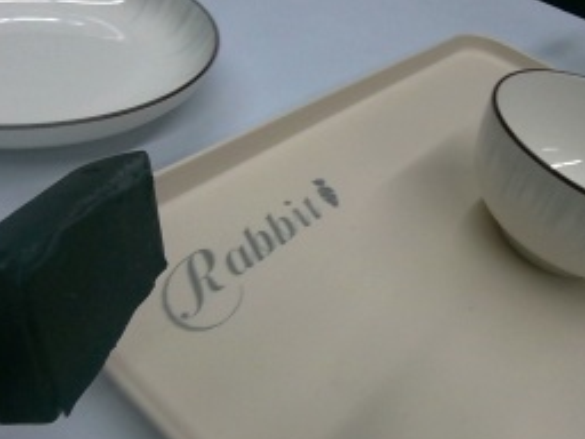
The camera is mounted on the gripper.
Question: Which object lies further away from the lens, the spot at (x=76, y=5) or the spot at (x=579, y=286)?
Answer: the spot at (x=76, y=5)

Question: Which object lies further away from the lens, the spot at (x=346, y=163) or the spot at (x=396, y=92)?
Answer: the spot at (x=396, y=92)

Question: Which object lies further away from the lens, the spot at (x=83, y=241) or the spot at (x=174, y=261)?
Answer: the spot at (x=174, y=261)

